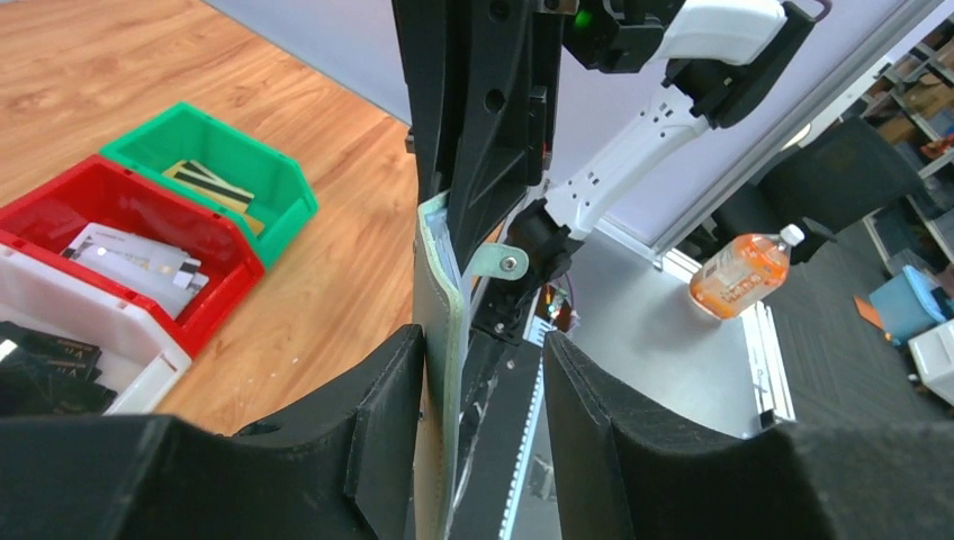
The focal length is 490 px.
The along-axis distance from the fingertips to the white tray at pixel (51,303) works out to 14.4 cm.
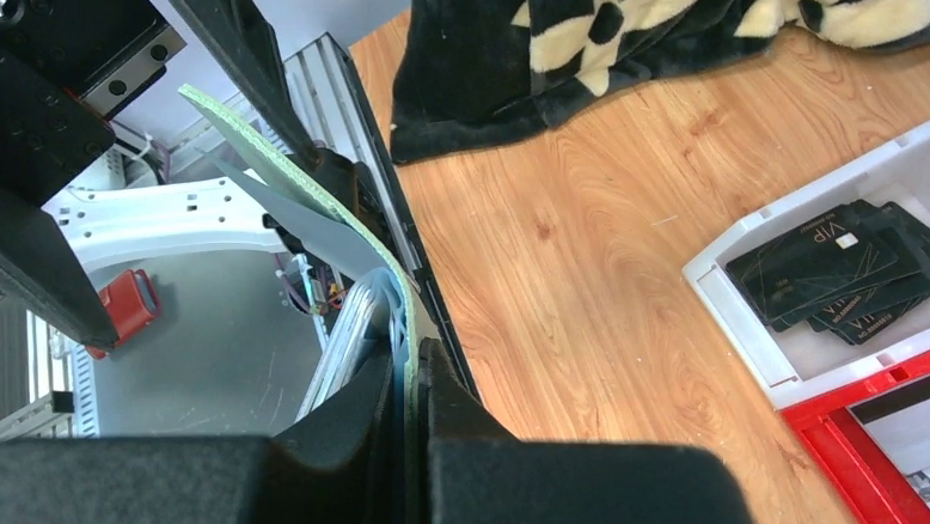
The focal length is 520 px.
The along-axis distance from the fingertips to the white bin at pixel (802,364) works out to 11.6 cm.
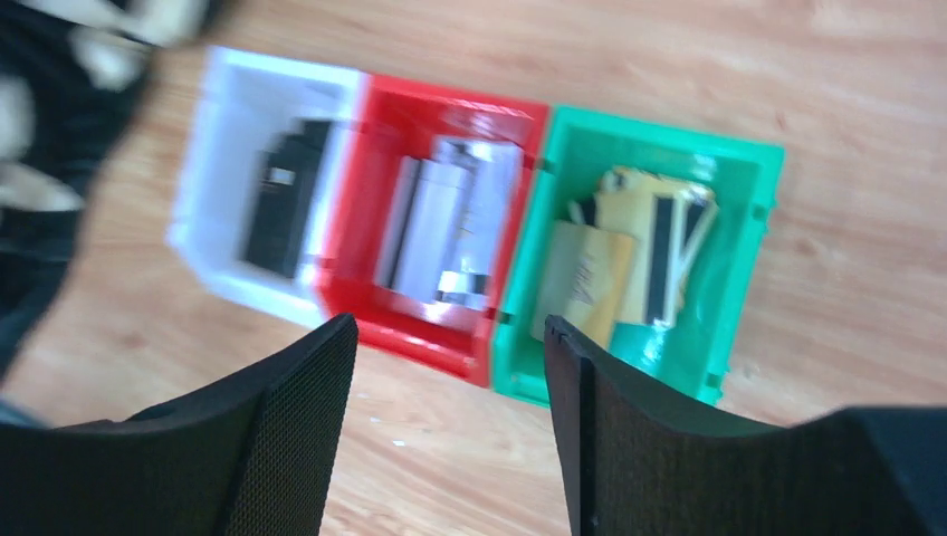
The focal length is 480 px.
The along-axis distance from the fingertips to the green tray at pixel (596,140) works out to 15.6 cm.
